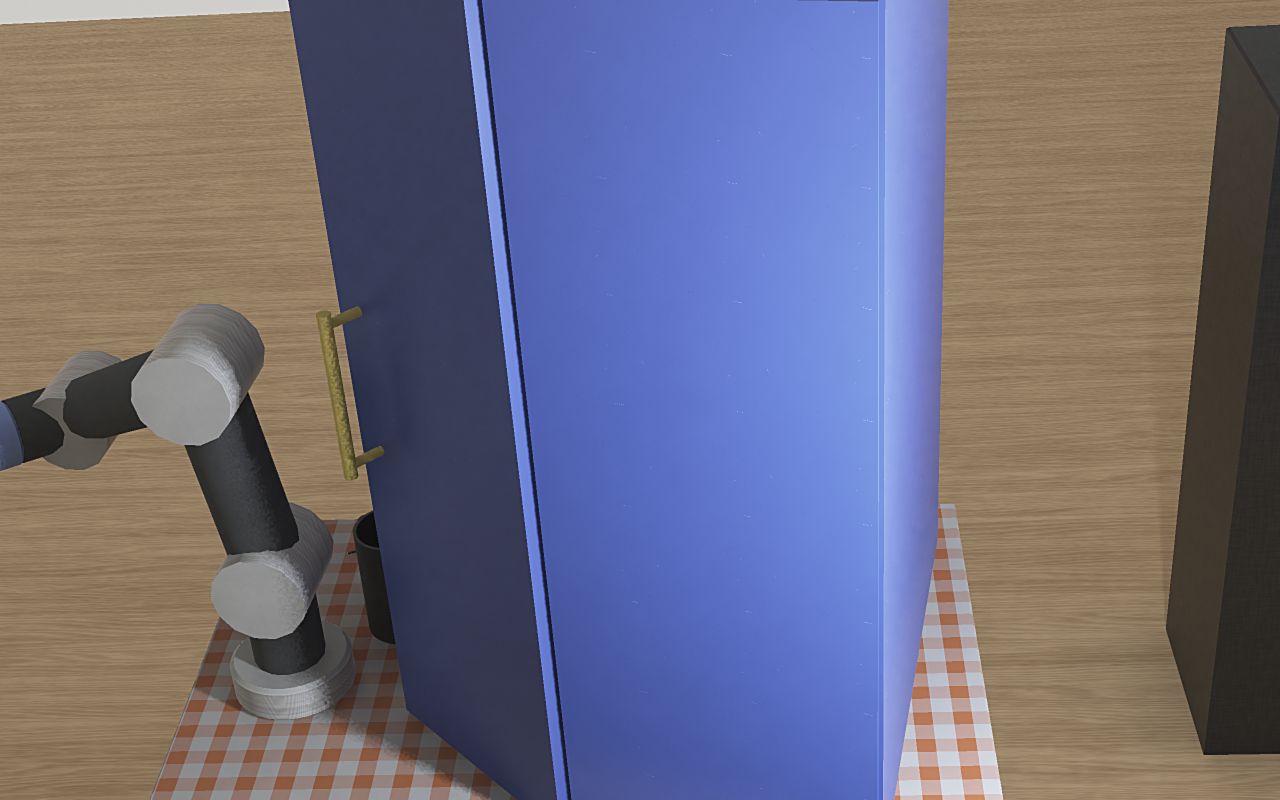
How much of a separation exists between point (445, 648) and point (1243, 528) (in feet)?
4.974

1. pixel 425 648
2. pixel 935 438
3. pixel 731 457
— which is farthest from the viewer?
pixel 935 438

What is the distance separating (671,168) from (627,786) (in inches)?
20.80

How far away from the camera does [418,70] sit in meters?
1.219

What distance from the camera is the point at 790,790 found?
4.696ft

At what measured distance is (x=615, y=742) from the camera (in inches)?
56.94

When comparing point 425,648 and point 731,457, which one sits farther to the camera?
point 425,648

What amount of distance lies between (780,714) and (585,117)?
481 millimetres

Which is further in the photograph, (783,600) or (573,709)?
(573,709)

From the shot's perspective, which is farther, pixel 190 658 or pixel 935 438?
pixel 190 658

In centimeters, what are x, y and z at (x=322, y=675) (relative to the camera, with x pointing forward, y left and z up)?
(164.5, 27.5, -23.9)

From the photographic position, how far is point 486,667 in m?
1.490

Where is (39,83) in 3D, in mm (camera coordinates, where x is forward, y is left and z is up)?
(5665, 1792, 944)

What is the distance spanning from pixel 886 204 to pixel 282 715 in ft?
2.514

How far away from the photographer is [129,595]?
342.6cm

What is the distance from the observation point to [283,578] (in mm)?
1574

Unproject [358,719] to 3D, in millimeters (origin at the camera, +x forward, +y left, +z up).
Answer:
(1645, 244, -277)

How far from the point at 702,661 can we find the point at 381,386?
0.319 m

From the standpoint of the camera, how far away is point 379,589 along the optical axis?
1702 millimetres

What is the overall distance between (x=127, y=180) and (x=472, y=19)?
406.7 centimetres

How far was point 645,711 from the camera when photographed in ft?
4.668

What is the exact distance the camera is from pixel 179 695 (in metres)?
3.175

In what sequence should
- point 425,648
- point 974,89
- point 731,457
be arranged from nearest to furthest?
point 731,457
point 425,648
point 974,89
